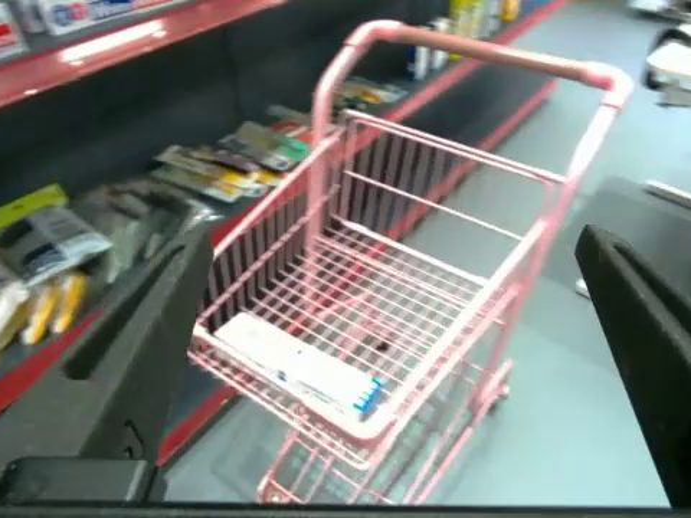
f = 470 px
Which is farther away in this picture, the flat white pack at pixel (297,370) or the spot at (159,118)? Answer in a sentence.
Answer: Comparing how far the flat white pack at pixel (297,370) and the spot at (159,118) are from the camera, the farther is the spot at (159,118).
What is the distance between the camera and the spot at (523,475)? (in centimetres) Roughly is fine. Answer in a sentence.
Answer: Along the camera's viewing axis, the spot at (523,475) is 113 cm out.
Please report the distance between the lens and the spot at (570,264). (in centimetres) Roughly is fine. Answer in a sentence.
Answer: From the viewpoint of this photo, the spot at (570,264) is 159 cm away.
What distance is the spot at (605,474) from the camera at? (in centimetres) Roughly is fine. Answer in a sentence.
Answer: Seen from the camera, the spot at (605,474) lies at a depth of 112 cm.
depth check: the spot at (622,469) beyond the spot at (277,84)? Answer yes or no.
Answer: no
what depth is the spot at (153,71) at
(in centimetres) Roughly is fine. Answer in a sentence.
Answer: The spot at (153,71) appears at a camera distance of 107 cm.
